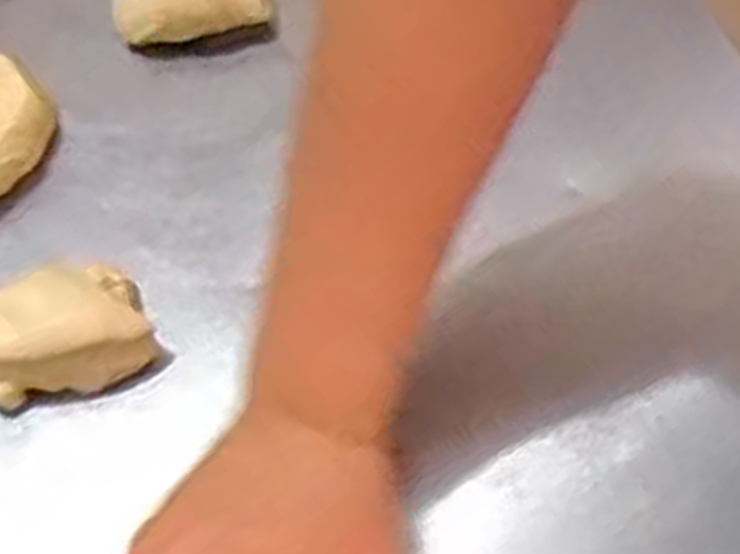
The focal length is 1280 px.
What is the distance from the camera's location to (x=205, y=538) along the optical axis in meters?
0.436

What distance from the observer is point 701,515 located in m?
0.495

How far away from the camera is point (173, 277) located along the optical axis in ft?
1.829

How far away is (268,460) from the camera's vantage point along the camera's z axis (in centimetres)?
45.0

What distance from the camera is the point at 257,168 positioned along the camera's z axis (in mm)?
585

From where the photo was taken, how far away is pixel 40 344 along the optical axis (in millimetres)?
522

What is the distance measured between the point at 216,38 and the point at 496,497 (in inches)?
10.22

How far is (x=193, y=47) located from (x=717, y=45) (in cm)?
24.4

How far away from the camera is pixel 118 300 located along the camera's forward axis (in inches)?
21.07

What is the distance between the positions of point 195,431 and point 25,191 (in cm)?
15.0

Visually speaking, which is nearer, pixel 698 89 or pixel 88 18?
pixel 698 89

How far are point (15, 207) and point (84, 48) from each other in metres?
0.091

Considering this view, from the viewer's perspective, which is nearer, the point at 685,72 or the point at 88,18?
the point at 685,72

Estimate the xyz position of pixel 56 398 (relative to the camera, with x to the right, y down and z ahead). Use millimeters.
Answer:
(-125, 49, 538)

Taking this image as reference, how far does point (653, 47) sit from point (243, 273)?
203 mm

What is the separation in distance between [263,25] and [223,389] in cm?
19.4

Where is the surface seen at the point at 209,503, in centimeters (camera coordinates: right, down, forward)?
(-5.4, 7.7, 44.8)

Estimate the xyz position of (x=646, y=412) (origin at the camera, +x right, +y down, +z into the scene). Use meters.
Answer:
(0.114, 0.056, 0.517)

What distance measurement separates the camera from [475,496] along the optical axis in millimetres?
503

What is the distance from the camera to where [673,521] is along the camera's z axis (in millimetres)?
496
